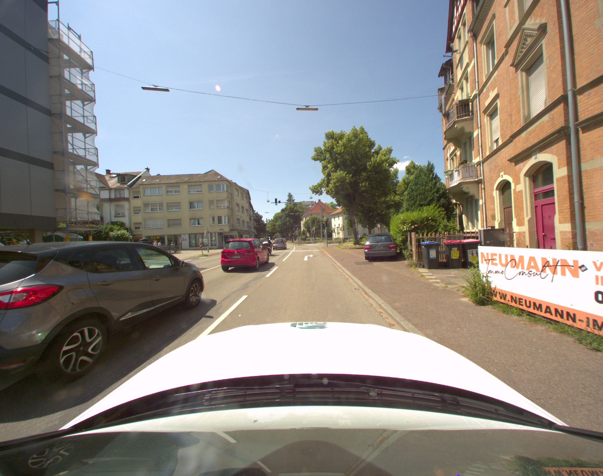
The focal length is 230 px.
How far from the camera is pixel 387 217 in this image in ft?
95.6

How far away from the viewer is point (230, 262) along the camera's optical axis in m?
10.5

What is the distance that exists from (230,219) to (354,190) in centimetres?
2751

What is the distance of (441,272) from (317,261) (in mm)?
7464

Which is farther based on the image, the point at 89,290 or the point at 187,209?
the point at 187,209

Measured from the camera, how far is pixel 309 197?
38.6 meters

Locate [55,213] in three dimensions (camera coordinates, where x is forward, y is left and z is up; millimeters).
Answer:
(11718, 13012, 1208)

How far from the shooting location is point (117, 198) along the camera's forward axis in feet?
140

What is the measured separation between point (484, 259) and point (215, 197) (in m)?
41.8

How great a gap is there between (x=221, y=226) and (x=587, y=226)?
41267mm

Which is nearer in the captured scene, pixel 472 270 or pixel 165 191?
pixel 472 270

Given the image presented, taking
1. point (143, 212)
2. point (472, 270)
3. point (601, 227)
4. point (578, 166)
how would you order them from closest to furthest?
point (472, 270) < point (601, 227) < point (578, 166) < point (143, 212)

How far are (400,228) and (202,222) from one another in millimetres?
37057

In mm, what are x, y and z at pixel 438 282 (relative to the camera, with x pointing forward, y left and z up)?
(6328, -3734, -1273)

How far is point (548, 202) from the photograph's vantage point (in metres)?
7.08

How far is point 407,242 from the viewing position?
1194 centimetres

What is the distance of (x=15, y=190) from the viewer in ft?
33.4

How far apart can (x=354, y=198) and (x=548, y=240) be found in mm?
17373

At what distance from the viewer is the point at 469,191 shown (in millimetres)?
11894

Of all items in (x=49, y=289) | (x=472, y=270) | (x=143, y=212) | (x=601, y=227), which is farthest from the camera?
(x=143, y=212)

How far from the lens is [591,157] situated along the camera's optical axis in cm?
555

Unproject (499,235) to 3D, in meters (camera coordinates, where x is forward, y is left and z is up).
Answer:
(10.06, -8.66, 0.06)

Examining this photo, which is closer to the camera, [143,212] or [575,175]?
[575,175]
